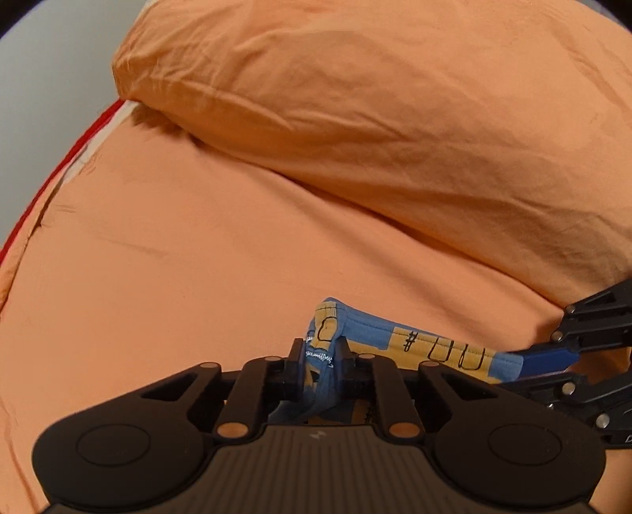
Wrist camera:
[request] For the point at (x=275, y=376) and the point at (x=345, y=70), which is farther from the camera?
[reply] The point at (x=345, y=70)
[request] So is the point at (x=490, y=138) further from the camera than 20 cm, would you say?
[reply] Nope
[request] Please report the distance between the lens and the point at (x=302, y=150). In cm, please.
[reply] 20.1 cm
[request] Estimate depth: the point at (x=510, y=250). In cm, please.
[reply] 17.3 cm
[request] What's the camera's distance to the point at (x=256, y=85) (cm)?
[reply] 17.5 cm
[request] So how far away from us is the point at (x=500, y=324) in this picture (cm)?
[reply] 17.2 cm
[request] Can you measure the point at (x=345, y=70) to the point at (x=500, y=324) (cm)?
[reply] 19.4 cm
